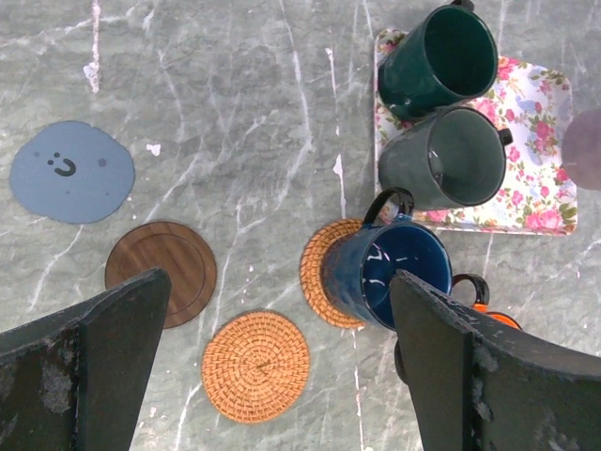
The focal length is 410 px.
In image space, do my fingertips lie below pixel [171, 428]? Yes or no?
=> no
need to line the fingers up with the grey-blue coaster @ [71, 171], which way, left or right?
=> left
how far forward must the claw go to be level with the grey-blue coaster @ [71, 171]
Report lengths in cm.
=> 15.9 centimeters
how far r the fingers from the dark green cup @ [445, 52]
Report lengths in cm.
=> 36.7 centimeters
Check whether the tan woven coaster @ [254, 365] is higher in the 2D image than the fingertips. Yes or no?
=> no
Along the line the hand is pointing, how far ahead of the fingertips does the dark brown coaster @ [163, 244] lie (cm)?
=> 12.4 centimeters
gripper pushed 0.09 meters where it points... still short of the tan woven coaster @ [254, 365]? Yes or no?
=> no
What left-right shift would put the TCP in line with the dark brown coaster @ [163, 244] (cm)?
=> 10.5 centimeters to the left
